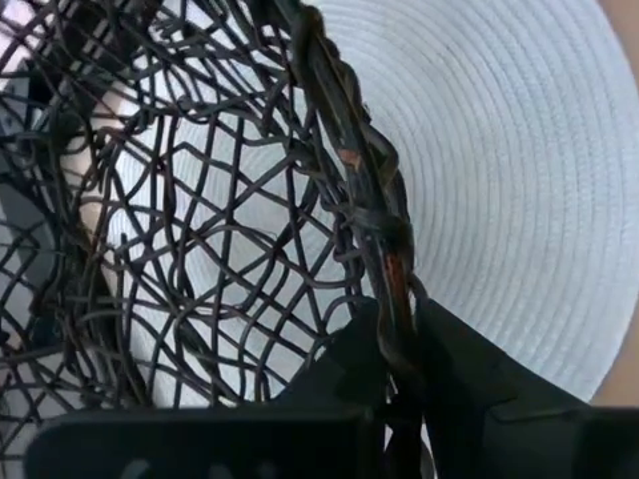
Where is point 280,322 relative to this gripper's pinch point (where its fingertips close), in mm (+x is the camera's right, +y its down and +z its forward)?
(-37, 14, 70)

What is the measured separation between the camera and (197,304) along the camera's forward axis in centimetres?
19.6

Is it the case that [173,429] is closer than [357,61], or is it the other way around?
[173,429]

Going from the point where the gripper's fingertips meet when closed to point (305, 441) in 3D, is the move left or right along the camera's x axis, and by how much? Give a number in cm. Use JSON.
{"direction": "left", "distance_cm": 2.2}

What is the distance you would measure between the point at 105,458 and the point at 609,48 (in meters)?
0.22

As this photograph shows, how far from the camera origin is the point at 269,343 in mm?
183

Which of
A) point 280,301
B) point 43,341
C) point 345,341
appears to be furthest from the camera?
point 43,341

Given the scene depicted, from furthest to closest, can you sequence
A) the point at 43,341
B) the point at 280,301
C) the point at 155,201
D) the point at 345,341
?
1. the point at 43,341
2. the point at 155,201
3. the point at 280,301
4. the point at 345,341

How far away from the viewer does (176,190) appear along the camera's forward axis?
0.720 ft

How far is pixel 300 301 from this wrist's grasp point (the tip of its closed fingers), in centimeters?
7.7

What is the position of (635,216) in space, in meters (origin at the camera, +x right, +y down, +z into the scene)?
(0.134, -0.010, 0.169)

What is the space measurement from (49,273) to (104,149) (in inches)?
3.13

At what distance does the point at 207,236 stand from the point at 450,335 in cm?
14.7

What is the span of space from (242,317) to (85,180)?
12.5 cm

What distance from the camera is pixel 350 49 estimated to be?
24.6cm

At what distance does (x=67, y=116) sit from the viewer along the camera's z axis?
243 millimetres

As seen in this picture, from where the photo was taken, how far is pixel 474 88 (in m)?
0.21

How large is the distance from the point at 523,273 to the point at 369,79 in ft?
0.44

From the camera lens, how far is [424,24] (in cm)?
22.2

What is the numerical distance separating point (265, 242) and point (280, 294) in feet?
0.07

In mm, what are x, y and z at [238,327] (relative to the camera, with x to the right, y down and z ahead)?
(-35, 39, 196)

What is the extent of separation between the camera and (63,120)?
0.24m

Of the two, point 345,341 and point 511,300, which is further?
point 511,300

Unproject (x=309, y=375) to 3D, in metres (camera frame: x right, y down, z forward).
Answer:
(-0.001, 0.021, 0.067)

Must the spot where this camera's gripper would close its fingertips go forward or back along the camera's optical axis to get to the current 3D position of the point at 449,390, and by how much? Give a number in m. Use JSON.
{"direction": "back", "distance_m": 0.033}

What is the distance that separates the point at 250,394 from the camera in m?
0.19

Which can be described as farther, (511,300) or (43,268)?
(43,268)
